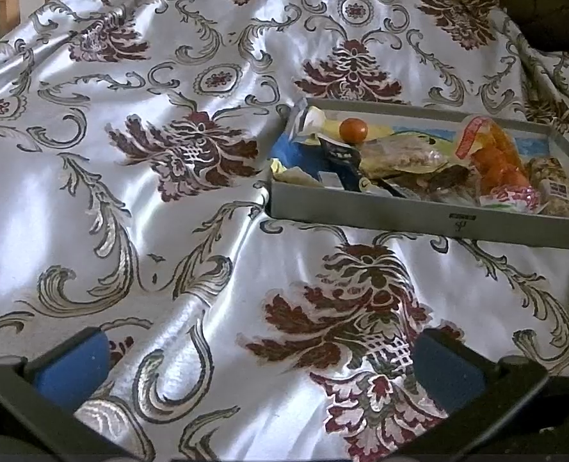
nearer to lens (the spot at [32, 209] / the spot at [383, 214])	the spot at [32, 209]
true distance the spot at [218, 397] to the spot at [410, 303]	6.0 in
deeper of the spot at [370, 9] and the spot at [138, 299]	the spot at [370, 9]
camera range to the spot at [410, 303]	12.7 in
distance from the spot at [32, 209] to the spot at [383, 214]	11.0 in
the spot at [218, 397] depth	9.4 in
the spot at [464, 189]–the spot at [370, 9] distance	18.5 in
